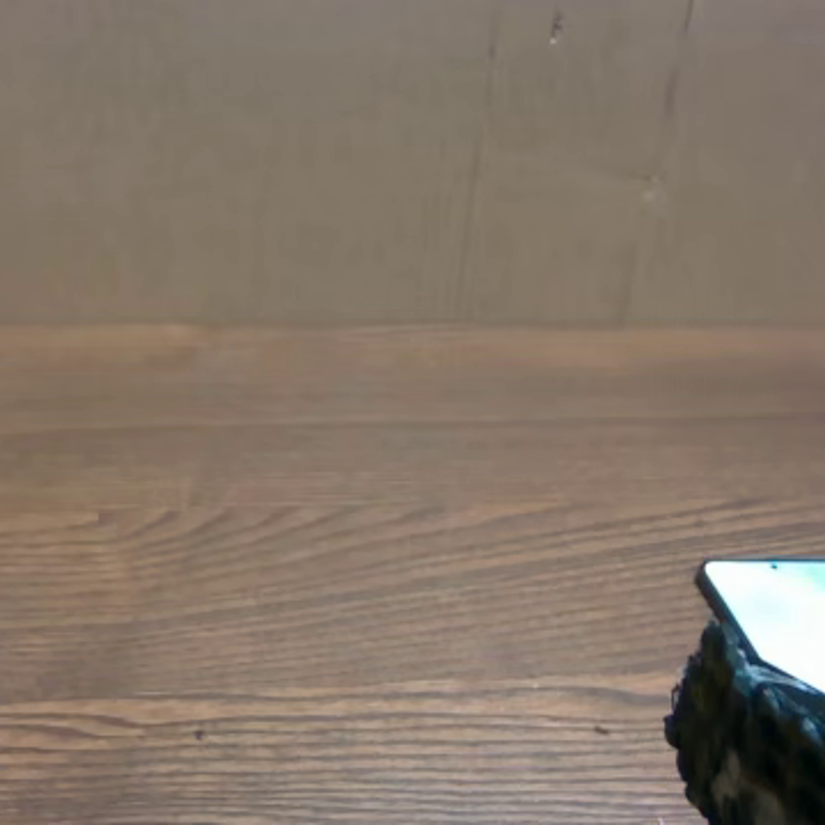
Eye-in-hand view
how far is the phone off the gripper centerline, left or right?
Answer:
Right: 21.5 cm
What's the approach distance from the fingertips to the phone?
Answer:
~18.4 cm
